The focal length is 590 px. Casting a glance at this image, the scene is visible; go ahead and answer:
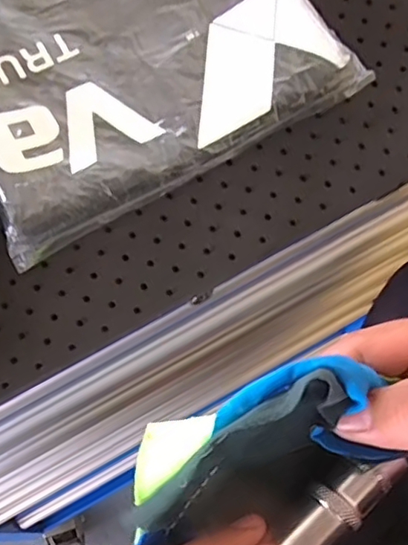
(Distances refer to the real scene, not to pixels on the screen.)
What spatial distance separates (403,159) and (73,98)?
0.214 m

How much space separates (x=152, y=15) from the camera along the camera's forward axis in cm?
43.8

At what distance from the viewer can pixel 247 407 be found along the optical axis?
0.187 meters

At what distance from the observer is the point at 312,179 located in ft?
1.315

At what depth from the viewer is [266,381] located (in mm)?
190

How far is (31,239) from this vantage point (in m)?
0.362

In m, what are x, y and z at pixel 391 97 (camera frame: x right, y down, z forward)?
(0.122, -0.107, 0.428)

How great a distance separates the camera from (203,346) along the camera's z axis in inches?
26.99

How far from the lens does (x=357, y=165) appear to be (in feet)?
1.334

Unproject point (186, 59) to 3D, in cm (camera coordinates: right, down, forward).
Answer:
(-1.3, -13.1, 42.4)

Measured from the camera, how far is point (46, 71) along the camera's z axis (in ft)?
1.351

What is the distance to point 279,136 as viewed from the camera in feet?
1.358

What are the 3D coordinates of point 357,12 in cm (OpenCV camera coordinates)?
(10.3, -16.8, 45.6)
